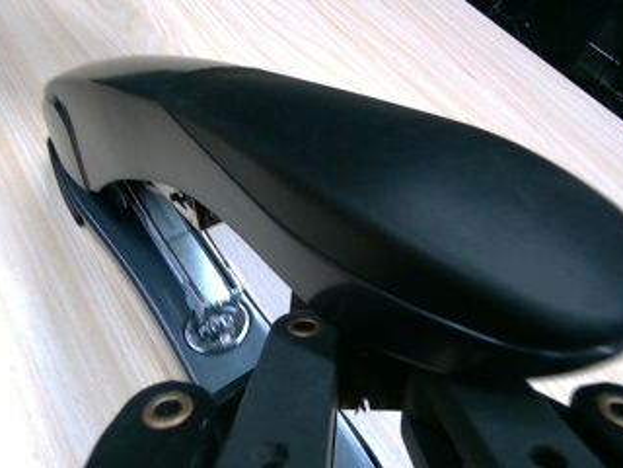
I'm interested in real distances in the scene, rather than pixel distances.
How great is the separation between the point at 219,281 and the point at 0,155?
14.9 centimetres

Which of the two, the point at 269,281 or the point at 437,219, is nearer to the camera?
the point at 437,219

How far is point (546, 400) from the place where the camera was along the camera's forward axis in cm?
6.2

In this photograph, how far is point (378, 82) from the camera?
13.27 inches

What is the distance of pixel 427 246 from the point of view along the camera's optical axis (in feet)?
0.21

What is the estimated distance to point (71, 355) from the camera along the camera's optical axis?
0.572ft

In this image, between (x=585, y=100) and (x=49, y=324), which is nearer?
(x=49, y=324)

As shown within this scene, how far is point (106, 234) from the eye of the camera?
19.4cm

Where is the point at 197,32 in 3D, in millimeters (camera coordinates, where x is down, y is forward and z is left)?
(-153, 321, 87)

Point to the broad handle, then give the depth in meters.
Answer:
(368, 195), 0.071 meters

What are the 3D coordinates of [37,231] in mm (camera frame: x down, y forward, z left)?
(-1, 202, 131)

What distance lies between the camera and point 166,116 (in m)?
0.10

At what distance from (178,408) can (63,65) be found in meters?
0.28

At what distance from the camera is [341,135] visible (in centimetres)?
8.2

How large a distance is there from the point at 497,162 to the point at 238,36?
30.4cm

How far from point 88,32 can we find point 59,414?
25.3cm

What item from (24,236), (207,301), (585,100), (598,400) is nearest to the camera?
(598,400)

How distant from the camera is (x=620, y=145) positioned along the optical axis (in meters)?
0.37
